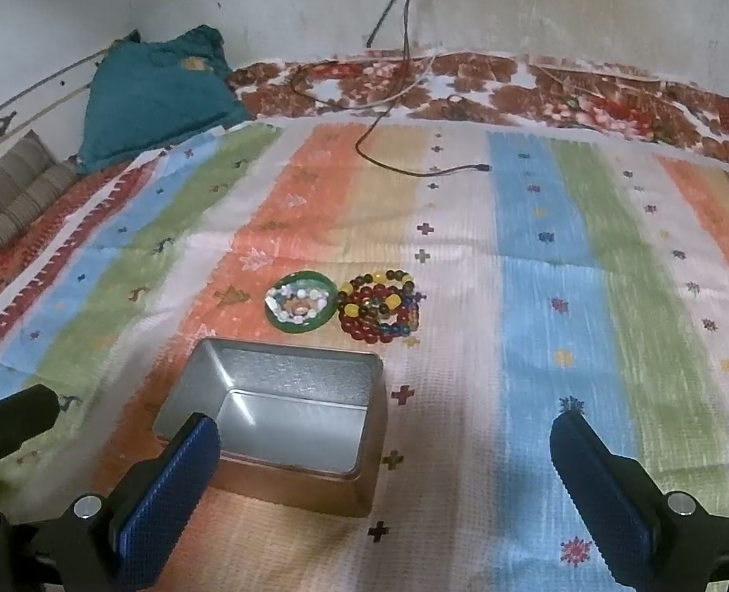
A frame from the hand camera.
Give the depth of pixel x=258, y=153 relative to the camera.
~69.0cm
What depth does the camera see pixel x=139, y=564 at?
~6.2cm
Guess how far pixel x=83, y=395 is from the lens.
~33.4cm
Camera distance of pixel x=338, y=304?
~40.5cm
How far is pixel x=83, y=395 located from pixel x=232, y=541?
~21.9cm
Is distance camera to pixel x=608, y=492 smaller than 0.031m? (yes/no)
no
